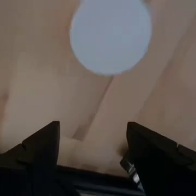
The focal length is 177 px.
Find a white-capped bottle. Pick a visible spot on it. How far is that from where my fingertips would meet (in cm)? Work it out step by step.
Where the fingertips would meet: at (96, 130), depth ≈ 11.0 cm
White-capped bottle: at (110, 35), depth ≈ 9.6 cm
Ahead = object depth - fingertip depth = 9.6 - 11.0 = -1.4 cm
Right of the fingertips ≈ 0.7 cm
Down from the fingertips ≈ -5.5 cm
Total distance = √(ahead² + right² + down²) = √((-1.4)² + 0.7² + (-5.5)²) = 5.7 cm
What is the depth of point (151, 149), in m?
0.076
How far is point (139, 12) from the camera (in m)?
0.092
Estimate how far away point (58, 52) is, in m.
0.160
